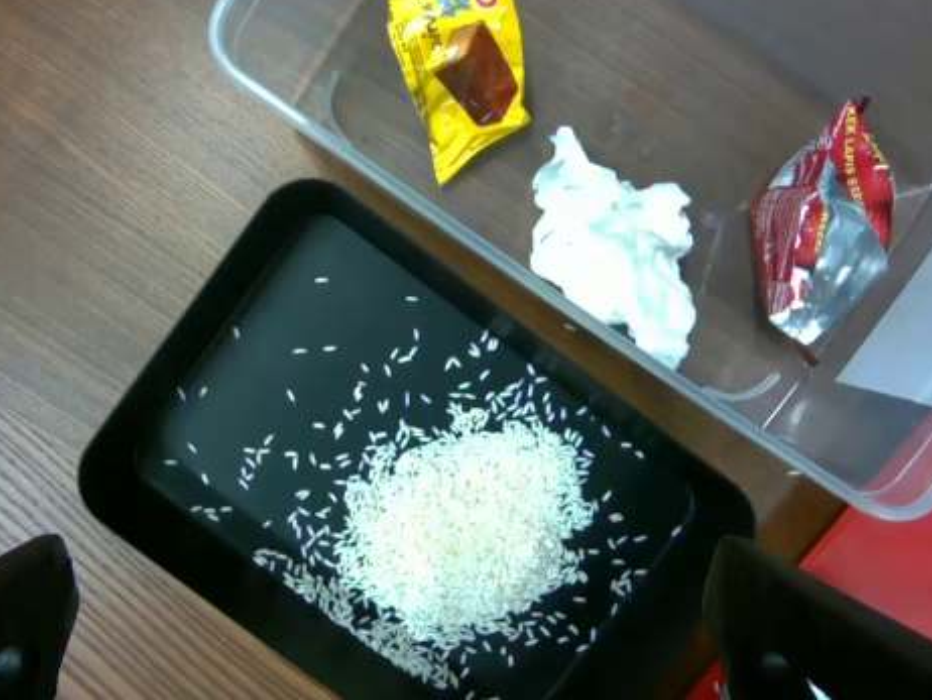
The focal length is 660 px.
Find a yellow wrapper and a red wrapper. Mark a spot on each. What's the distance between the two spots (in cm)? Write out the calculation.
Yellow wrapper: pixel (442, 3), depth ≈ 27.1 cm
Red wrapper: pixel (824, 208), depth ≈ 27.8 cm
Offset in the image plane ≈ 18.4 cm
Depth offset = 27.8 - 27.1 = 0.7 cm
Distance = √(offset in the image plane² + depth offset²) = √(18.4² + 0.7²) = 18.4 cm
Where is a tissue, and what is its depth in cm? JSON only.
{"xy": [612, 228], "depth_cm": 29.6}
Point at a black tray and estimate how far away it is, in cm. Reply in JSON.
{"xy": [204, 408], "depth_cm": 33.5}
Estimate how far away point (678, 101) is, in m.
0.33
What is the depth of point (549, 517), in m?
0.33
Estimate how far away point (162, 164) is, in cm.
33.2
